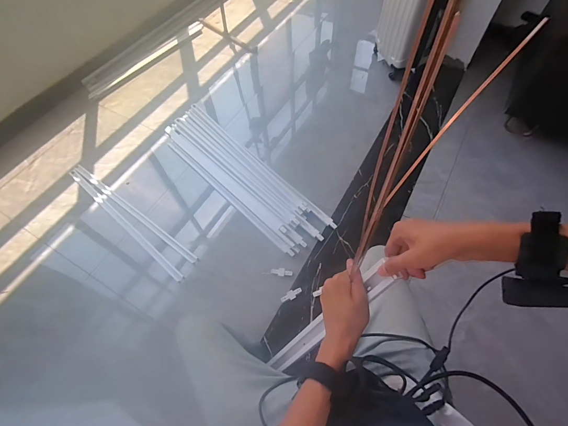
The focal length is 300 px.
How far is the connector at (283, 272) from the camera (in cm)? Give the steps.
Edge pixels: (269, 272), (292, 272)
Physical size ≈ 9.5 cm
Size in pixels = 292 − 269 = 23 px
Distance from the camera = focal length × physical size ÷ size in pixels = 300 × 9.5 ÷ 23 = 123.9 cm
